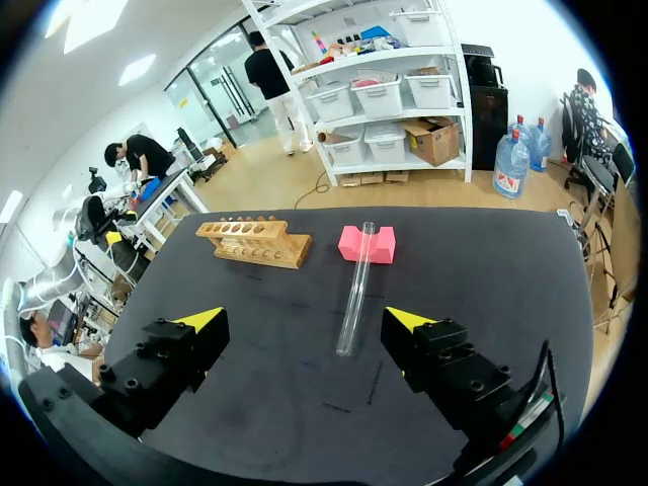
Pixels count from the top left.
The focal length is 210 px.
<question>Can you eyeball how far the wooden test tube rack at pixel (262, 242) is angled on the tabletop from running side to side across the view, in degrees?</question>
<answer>About 13°.</answer>
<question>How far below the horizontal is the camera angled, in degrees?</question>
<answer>About 46°.</answer>
